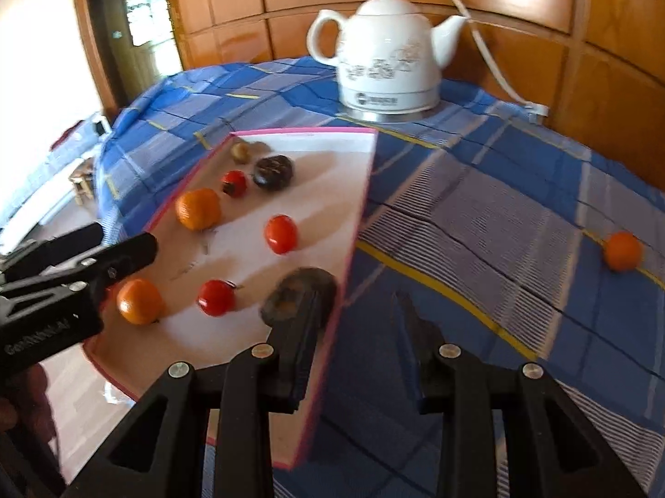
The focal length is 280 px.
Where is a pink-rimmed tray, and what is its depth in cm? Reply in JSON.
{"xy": [324, 199], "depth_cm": 25.6}
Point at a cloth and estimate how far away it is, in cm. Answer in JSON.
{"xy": [490, 215], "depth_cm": 23.1}
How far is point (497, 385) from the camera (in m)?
0.064
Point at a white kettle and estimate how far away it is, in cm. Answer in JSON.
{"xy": [390, 58], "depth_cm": 30.1}
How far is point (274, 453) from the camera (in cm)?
11.2
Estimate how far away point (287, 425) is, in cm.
12.4
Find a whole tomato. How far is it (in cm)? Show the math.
Location: (281, 232)
Edges: (266, 241), (296, 226)
Size in pixels = √((296 − 266)² + (241 − 226)²) = 34 px
Physical size ≈ 2.5 cm
Depth = focal length × physical size / size in pixels = 280 × 2.5 / 34 = 20.6 cm
